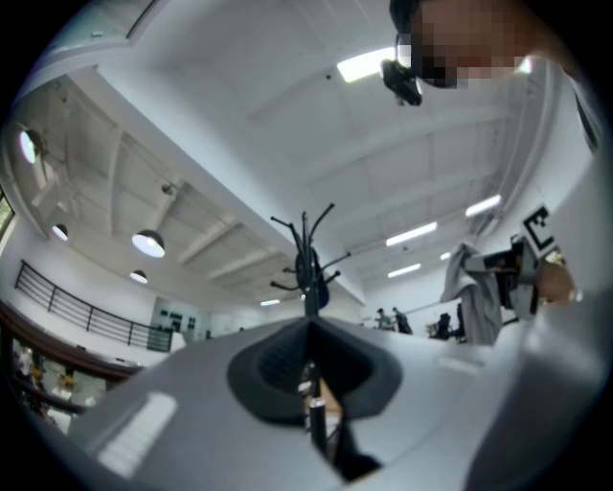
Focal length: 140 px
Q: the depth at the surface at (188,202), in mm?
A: 2694 millimeters
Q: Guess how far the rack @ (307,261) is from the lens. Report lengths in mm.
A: 556 millimeters
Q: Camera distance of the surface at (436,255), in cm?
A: 458 centimeters
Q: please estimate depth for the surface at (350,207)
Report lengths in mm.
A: 3281 millimeters
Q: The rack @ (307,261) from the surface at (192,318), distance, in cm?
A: 752 centimeters
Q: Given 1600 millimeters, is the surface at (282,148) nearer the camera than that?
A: nope
